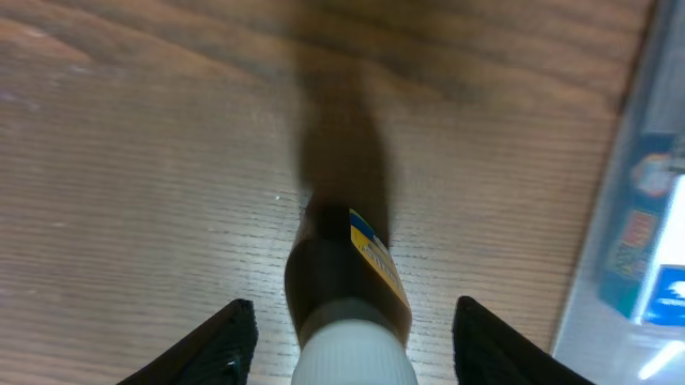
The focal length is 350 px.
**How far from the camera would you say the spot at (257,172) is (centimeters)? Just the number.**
17.0

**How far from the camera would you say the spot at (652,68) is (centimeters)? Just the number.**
15.8

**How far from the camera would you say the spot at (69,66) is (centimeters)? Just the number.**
15.7

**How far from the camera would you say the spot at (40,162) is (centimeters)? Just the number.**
16.7

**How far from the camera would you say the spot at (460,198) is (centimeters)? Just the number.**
17.5

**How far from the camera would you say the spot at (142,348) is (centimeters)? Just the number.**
19.1

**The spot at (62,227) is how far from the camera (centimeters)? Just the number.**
17.4

